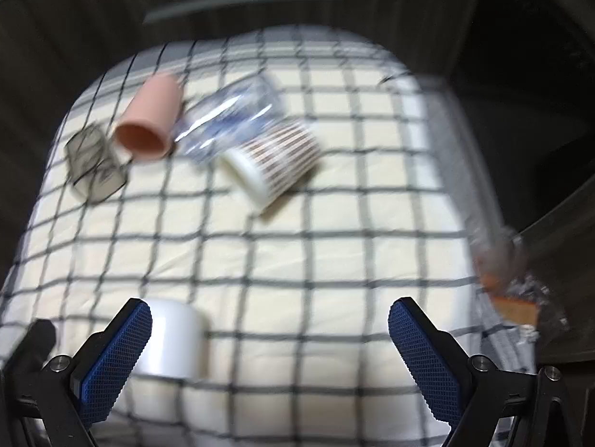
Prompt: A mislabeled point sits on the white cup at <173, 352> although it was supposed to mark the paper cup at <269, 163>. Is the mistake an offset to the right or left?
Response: Left

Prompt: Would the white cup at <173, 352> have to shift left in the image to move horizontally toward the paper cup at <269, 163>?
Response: No

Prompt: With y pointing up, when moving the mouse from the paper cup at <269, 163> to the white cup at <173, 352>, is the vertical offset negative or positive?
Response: Negative

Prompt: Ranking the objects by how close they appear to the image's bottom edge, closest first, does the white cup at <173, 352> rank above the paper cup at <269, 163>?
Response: Yes

